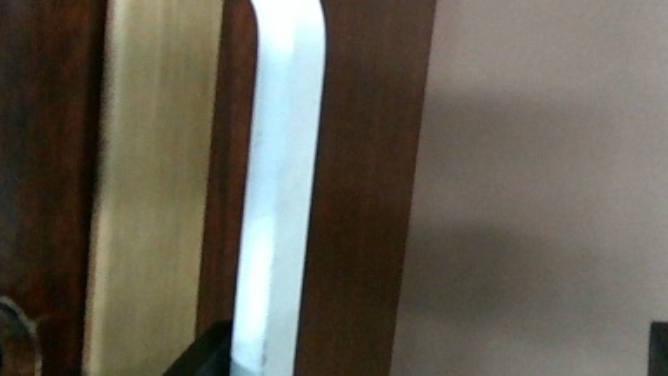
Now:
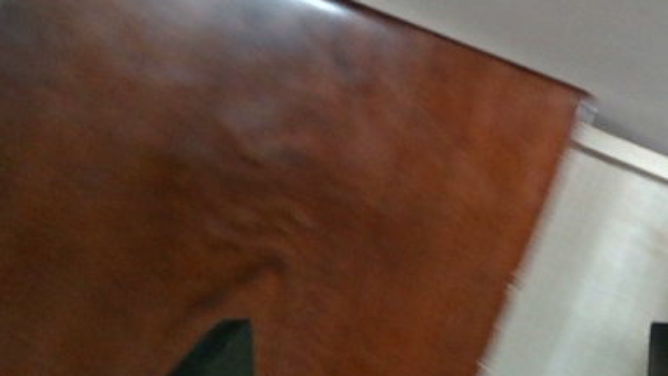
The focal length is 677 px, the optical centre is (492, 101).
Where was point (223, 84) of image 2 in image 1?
out of view
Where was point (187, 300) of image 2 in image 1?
out of view
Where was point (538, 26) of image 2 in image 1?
out of view
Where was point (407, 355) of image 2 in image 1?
out of view
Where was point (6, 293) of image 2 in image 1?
out of view
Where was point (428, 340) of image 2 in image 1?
out of view
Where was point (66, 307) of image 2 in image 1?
out of view
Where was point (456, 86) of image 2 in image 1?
out of view
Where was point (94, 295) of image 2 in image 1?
out of view
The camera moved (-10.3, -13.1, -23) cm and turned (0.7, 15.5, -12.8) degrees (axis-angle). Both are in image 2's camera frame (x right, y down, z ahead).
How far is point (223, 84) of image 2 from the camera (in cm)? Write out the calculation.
Match in image 1: out of view, so can't triangulate
Depth ≈ 28.9 cm
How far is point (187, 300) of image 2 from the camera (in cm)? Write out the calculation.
Match in image 1: out of view, so can't triangulate
Depth ≈ 29.0 cm
